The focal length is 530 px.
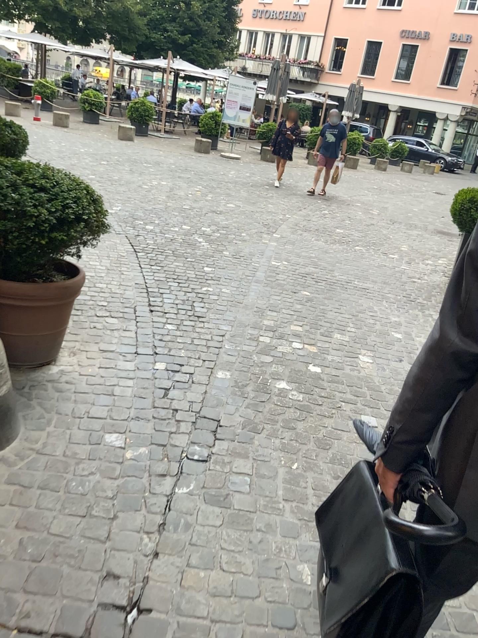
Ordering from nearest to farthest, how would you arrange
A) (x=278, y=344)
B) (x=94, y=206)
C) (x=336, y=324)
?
(x=94, y=206) → (x=278, y=344) → (x=336, y=324)

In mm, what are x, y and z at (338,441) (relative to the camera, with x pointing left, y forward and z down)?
(-477, 2539, 612)

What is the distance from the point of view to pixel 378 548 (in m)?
0.95

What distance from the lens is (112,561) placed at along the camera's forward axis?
66.3 inches

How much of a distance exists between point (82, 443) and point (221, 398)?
791 millimetres

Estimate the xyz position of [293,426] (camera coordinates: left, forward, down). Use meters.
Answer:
(-0.27, 2.61, 0.56)

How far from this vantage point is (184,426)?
248 cm

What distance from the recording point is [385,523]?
3.28 feet

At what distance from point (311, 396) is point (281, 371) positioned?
1.00ft

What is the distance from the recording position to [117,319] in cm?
353

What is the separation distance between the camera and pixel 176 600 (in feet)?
5.21

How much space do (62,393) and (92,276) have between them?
1898mm

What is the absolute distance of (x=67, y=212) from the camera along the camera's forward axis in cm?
239

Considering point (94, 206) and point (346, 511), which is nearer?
point (346, 511)

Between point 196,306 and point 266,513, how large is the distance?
87.0 inches

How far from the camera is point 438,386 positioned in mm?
873

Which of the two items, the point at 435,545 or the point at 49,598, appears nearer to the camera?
the point at 435,545

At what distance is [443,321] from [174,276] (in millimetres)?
3856

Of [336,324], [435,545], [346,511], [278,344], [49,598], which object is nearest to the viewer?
[435,545]

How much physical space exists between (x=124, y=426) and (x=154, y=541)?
69cm

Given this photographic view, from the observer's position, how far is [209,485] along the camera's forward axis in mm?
2102

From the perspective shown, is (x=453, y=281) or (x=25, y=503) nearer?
(x=453, y=281)

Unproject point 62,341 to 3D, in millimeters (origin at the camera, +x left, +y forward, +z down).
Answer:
(1000, 3039, 167)
